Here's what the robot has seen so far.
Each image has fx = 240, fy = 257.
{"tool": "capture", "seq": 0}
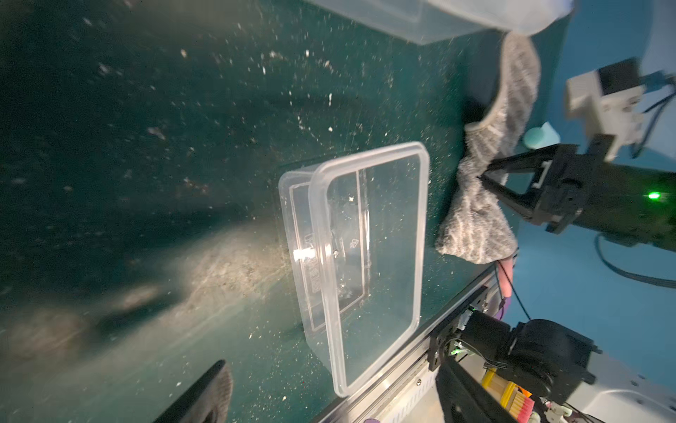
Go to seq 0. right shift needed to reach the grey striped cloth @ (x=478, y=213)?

Yep

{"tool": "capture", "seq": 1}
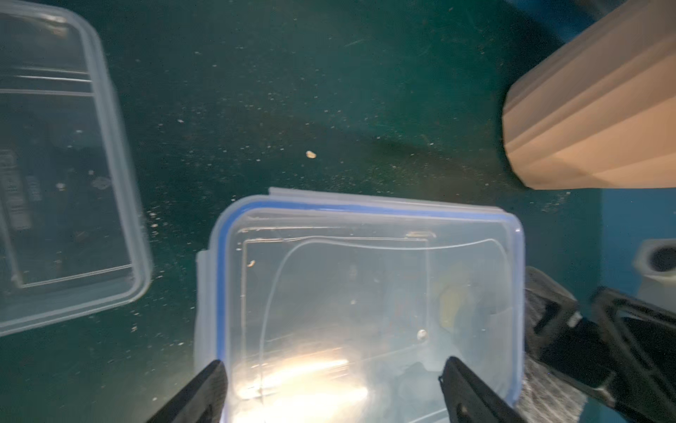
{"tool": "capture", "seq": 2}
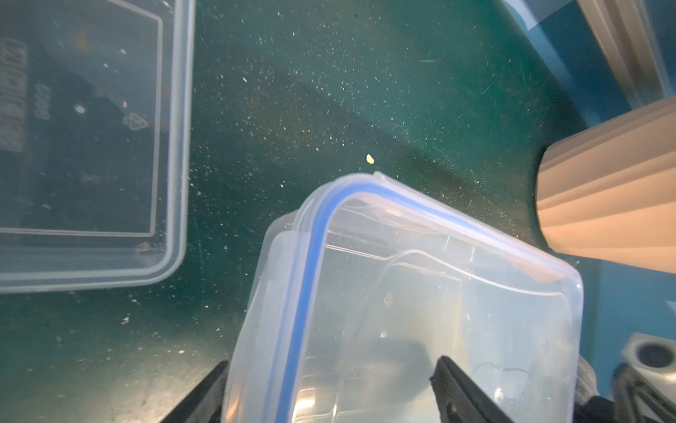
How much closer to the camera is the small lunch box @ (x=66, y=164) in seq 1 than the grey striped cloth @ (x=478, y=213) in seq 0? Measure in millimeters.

142

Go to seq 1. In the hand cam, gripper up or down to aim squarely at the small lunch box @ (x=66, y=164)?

up

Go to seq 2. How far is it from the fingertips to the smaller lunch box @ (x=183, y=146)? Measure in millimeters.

125

